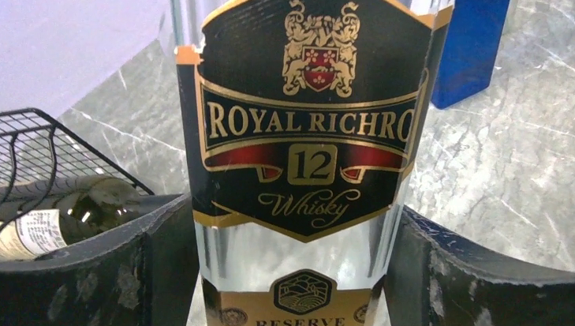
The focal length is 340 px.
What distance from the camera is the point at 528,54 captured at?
33.8 centimetres

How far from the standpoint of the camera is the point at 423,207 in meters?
0.283

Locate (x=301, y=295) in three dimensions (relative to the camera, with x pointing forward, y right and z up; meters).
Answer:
(0.098, 0.004, -0.038)

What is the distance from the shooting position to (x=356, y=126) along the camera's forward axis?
7.1cm

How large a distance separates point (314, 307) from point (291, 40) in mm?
74

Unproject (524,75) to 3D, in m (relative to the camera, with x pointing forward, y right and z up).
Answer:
(0.325, 0.238, 0.088)

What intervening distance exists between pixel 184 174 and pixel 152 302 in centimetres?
30.1

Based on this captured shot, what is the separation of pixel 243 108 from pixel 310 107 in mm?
14

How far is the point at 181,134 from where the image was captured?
42.4 cm

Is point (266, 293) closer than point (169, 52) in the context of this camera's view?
Yes

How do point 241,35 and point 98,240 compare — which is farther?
point 98,240

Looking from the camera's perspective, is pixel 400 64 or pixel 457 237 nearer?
pixel 400 64

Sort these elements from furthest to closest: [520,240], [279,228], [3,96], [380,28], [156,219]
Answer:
[3,96], [520,240], [156,219], [279,228], [380,28]

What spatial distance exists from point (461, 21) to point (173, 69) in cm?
39.7

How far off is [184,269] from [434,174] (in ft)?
0.800

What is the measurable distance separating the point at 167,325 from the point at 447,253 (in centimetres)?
8.5

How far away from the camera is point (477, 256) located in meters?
0.079

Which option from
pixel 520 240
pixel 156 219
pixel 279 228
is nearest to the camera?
pixel 279 228

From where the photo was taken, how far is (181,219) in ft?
0.381

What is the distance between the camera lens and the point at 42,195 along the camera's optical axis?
31.1cm

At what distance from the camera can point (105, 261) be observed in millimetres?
75

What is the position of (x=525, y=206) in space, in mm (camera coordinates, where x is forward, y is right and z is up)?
(258, 188, -34)

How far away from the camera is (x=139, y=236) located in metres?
0.093
